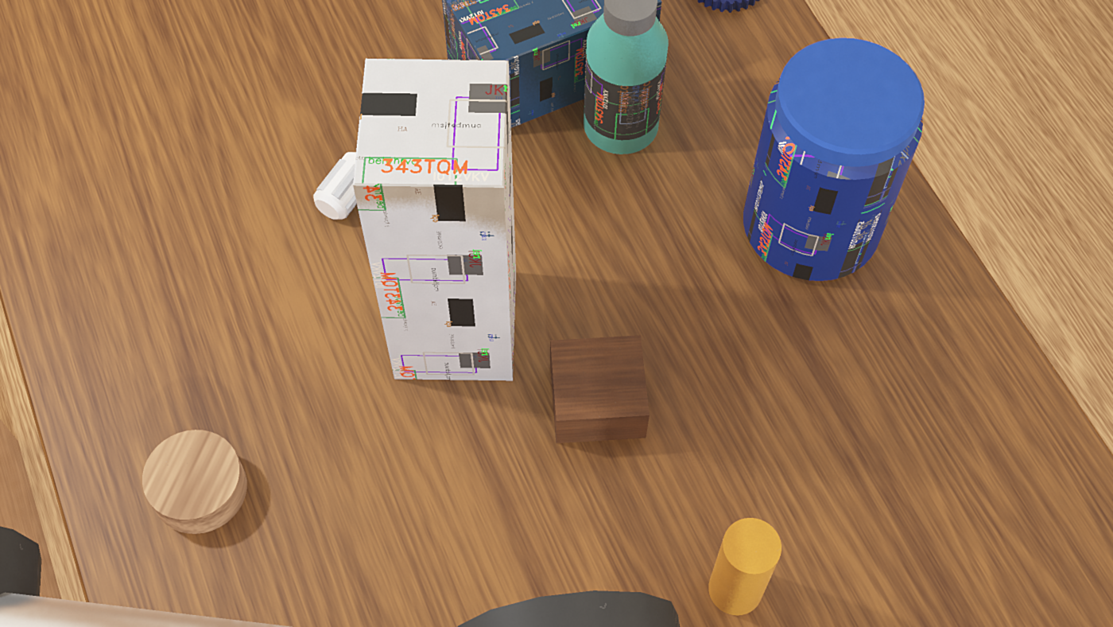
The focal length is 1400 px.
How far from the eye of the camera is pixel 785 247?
31.82 inches

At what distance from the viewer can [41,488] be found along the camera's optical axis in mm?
1699

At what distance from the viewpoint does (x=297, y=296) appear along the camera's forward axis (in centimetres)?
82.8

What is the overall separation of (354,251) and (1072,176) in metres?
1.381

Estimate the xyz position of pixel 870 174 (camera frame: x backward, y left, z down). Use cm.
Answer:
(-73.5, -16.5, -7.3)

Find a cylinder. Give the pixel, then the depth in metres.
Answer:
(195,481), 0.747 metres

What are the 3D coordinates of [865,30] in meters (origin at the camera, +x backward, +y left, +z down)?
(-2.054, -0.454, -0.416)

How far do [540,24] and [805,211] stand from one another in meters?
0.201

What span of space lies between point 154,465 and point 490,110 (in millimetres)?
276

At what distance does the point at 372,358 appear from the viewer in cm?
80.8

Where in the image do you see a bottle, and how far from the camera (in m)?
(625, 76), 0.811 m

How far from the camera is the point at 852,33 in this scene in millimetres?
2052

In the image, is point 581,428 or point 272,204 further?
point 272,204

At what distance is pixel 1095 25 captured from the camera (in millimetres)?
2062

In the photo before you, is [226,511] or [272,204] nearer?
[226,511]

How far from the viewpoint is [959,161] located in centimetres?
194.2

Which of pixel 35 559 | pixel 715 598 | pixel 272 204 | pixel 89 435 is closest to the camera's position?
pixel 35 559

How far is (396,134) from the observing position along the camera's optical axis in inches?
25.23

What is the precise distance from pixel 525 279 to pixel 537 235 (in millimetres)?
32
